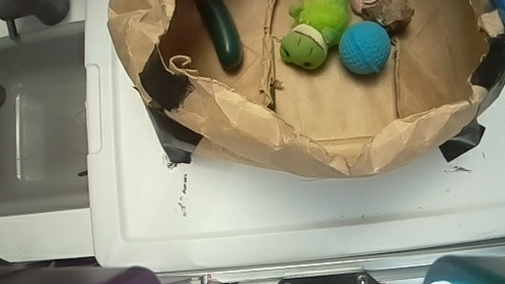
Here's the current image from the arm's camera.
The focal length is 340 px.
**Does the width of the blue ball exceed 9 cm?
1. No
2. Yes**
1

